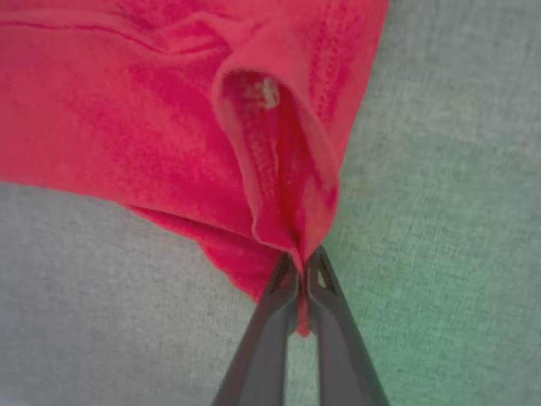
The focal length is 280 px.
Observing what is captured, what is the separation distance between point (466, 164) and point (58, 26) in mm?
141

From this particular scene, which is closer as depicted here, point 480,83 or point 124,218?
point 480,83

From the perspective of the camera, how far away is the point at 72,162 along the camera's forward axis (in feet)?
0.350

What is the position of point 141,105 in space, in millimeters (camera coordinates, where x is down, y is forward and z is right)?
(-33, 96, -43)

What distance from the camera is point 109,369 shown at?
13.1cm

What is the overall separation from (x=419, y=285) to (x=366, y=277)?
18 mm

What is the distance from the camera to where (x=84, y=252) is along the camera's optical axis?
118 millimetres

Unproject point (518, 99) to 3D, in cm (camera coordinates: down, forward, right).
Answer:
(-3.1, 7.4, 7.5)

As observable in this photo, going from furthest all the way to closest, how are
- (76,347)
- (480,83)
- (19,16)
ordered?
(76,347)
(19,16)
(480,83)

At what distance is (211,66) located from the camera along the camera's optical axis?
0.087m

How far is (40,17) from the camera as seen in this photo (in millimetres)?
96

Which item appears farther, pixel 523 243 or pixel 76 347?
pixel 76 347

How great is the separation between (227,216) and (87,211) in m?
0.059

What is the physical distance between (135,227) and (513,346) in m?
0.144

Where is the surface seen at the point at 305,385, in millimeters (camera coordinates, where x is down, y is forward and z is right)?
(73, 108, 14)

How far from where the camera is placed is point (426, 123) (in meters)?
0.081

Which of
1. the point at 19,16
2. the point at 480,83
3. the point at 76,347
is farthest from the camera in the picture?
the point at 76,347

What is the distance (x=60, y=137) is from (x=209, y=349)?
0.322ft

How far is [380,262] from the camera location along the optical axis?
0.091m

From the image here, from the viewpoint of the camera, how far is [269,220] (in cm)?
9.1

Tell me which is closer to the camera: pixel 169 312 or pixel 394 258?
pixel 394 258

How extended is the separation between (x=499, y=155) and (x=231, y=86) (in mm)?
85

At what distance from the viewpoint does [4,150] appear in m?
0.112
